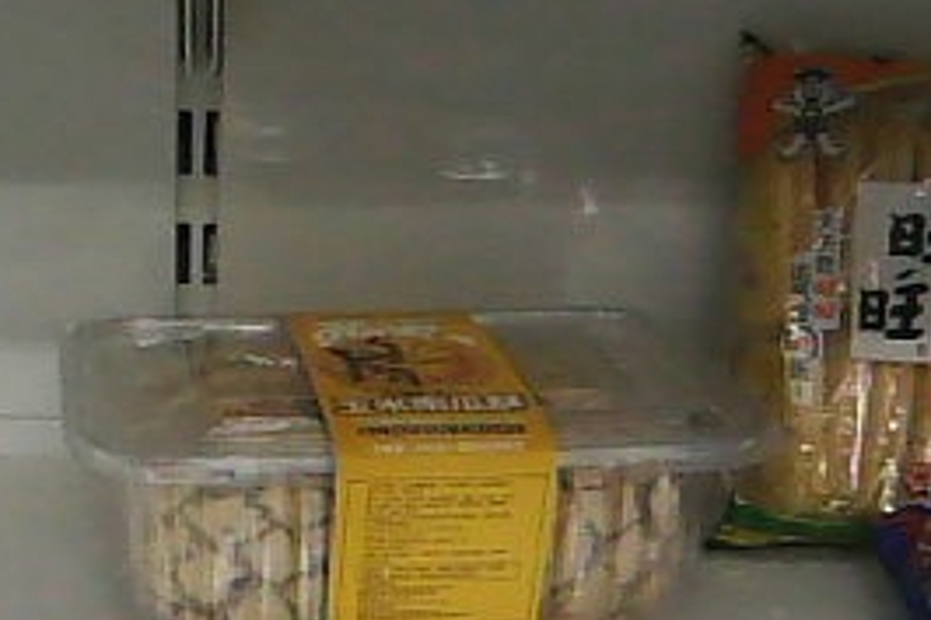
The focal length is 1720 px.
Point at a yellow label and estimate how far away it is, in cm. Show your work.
Location: (439, 555)
Edges: (336, 494), (556, 482)
Apparent span = √((556 − 336)² + (494 − 482)²) = 220 px
Physical span ≈ 7.1 cm
Distance from the camera = focal length × physical span / apparent span = 1720 × 7.1 / 220 = 55.5 cm
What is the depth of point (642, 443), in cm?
56.6
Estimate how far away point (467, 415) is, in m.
0.568
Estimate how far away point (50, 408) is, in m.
0.780
